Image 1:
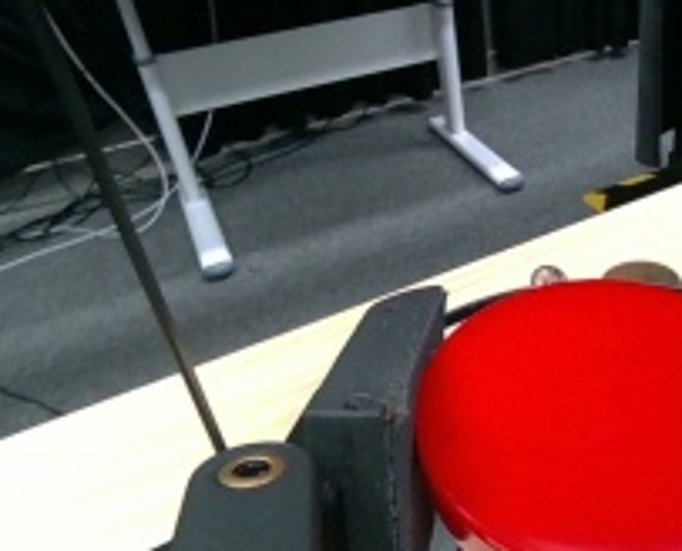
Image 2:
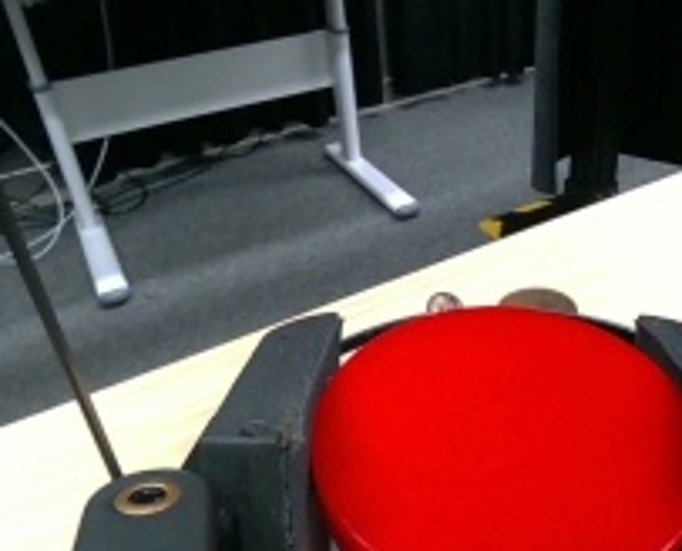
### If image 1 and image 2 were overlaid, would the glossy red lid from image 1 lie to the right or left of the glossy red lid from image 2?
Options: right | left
right

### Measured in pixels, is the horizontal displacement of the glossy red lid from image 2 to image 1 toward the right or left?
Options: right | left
right

